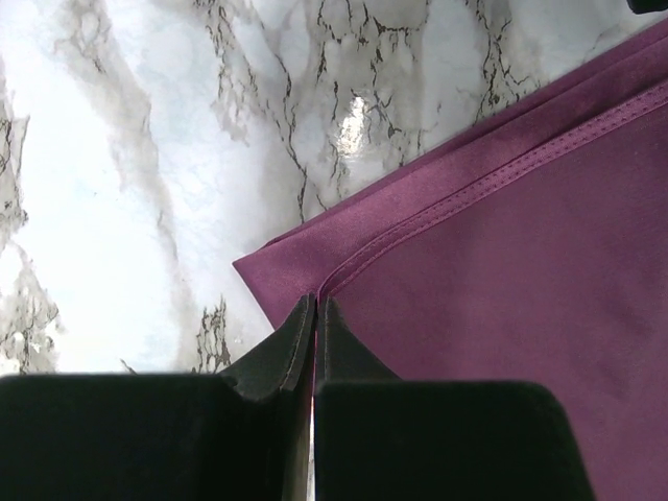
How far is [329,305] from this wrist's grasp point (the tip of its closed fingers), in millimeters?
17

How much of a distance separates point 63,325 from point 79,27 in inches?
5.29

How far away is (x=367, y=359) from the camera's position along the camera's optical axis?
3.47 inches

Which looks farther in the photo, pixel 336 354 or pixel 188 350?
pixel 188 350

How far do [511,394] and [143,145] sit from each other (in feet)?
0.615

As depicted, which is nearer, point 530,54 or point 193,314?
point 530,54

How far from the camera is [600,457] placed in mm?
181

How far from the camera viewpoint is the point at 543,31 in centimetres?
16.4

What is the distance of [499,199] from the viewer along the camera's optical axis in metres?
0.167

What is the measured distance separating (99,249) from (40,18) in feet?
0.337

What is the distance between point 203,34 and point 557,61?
148 mm

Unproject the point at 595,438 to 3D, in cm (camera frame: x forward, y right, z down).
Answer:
(18.0, 11.5, 8.2)

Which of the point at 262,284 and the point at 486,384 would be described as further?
the point at 262,284

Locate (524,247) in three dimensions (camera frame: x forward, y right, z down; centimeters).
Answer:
(17.0, 7.8, -0.3)

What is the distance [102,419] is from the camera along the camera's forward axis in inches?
1.23

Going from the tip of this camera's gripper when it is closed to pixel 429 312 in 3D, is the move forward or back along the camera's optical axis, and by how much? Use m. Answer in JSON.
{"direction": "forward", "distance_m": 0.027}

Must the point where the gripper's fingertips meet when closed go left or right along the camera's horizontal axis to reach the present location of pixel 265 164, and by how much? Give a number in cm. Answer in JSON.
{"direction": "left", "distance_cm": 2.4}

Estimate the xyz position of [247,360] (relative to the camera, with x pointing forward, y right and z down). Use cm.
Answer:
(8.8, -1.9, 2.3)

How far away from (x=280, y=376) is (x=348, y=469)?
0.051 metres

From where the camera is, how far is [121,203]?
0.602ft

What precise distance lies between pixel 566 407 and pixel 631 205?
0.298 feet

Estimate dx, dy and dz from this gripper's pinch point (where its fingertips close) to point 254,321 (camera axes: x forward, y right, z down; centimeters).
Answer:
(3.7, -3.1, 1.2)

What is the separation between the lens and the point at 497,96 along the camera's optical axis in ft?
0.550

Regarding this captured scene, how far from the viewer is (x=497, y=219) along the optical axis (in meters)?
0.169

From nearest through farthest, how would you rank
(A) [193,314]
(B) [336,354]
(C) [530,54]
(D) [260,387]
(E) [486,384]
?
(E) [486,384] → (D) [260,387] → (B) [336,354] → (C) [530,54] → (A) [193,314]

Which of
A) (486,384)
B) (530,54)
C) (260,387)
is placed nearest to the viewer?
(486,384)

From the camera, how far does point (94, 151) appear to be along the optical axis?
0.181 metres
